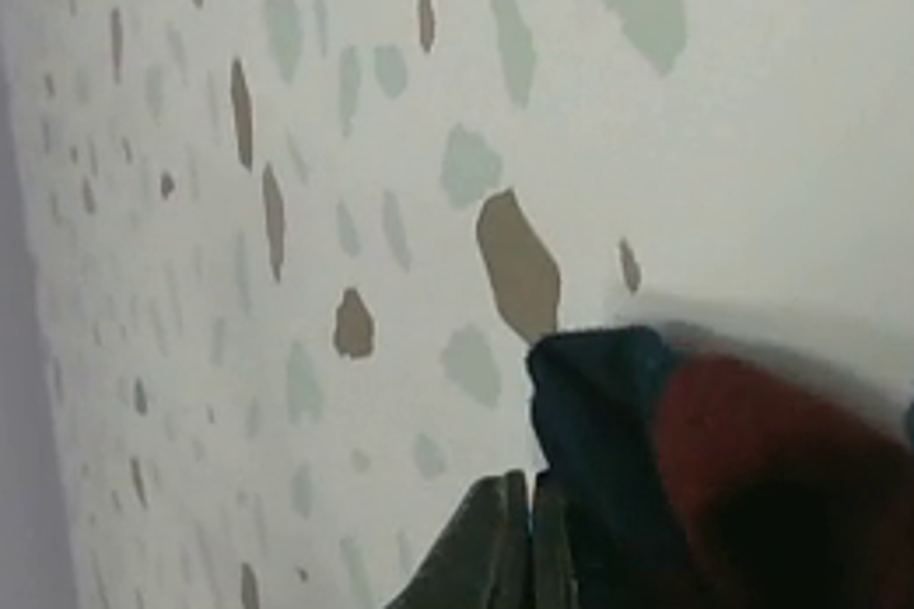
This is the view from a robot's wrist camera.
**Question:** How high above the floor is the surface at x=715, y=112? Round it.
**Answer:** 0.00 metres.

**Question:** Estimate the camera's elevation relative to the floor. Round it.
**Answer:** 0.07 metres.

